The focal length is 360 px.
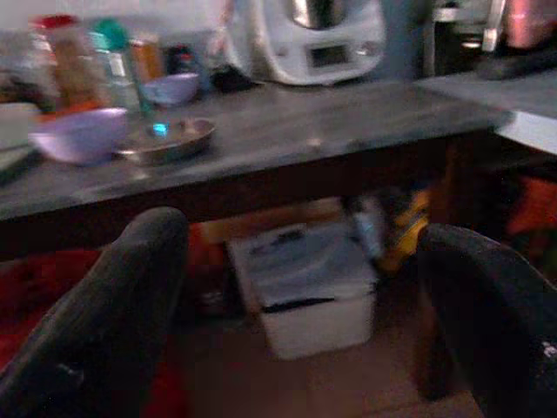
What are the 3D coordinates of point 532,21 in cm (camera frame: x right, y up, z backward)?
(49.4, 36.9, -70.3)

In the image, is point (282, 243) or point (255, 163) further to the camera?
point (282, 243)

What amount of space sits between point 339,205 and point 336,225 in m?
0.077

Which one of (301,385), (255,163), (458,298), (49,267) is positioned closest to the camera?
(458,298)

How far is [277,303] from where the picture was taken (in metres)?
0.891

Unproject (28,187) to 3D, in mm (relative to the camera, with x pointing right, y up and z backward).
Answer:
(-359, 28, -497)

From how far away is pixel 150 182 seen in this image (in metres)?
0.455

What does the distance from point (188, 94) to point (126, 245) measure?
2.896 ft

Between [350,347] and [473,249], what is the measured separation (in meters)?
1.028

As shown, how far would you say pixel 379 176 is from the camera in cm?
51.7

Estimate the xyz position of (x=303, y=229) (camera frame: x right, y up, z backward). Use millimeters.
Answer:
(60, -63, -1039)

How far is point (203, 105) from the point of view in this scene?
836mm

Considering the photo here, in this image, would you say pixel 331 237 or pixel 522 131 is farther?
pixel 331 237

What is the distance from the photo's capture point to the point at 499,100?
1.784 feet

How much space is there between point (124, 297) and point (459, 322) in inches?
2.84

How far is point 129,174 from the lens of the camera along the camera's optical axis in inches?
18.86

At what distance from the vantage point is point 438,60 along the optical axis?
886mm

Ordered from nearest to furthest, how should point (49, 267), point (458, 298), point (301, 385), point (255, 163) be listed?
point (458, 298), point (255, 163), point (49, 267), point (301, 385)

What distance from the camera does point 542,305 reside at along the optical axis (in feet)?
0.207

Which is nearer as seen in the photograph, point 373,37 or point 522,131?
point 522,131

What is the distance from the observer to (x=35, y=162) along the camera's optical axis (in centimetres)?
58.6

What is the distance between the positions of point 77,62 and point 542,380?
1.083 metres

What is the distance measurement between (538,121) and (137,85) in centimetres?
72.8
